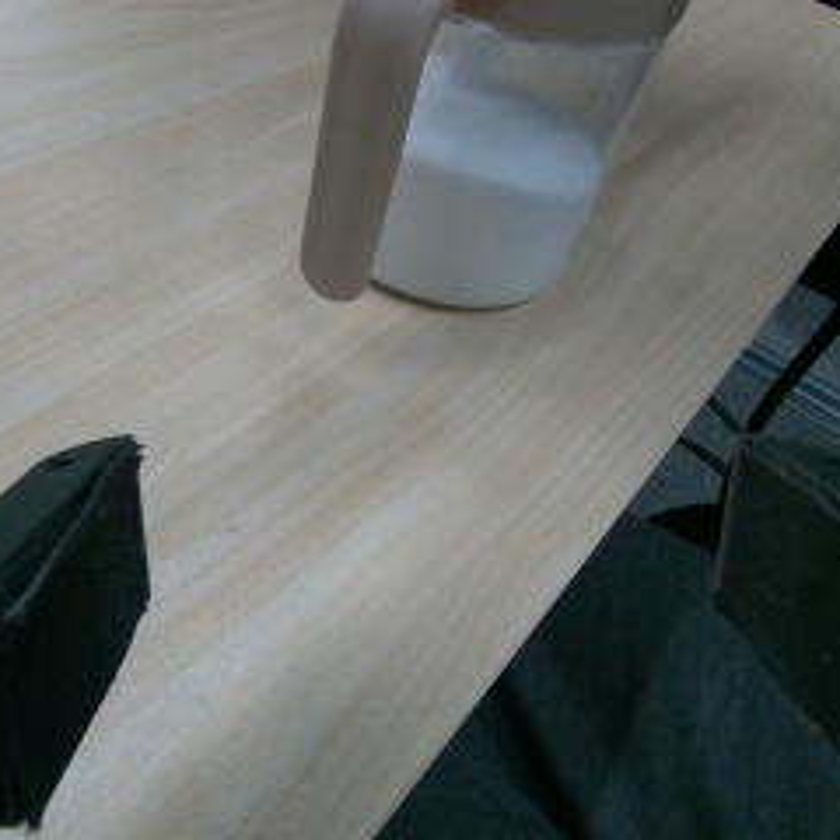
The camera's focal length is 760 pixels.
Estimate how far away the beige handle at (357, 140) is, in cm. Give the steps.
Real span ≈ 1.6 cm
Edges: (320, 130), (401, 153)
Apparent span = √((401 − 320)² + (153 − 130)²) = 84 px
Depth = focal length × real span ÷ apparent span = 760 × 1.6 ÷ 84 = 14.5 cm
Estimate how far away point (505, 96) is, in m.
0.163
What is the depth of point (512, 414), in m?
0.190
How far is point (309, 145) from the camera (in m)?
0.255
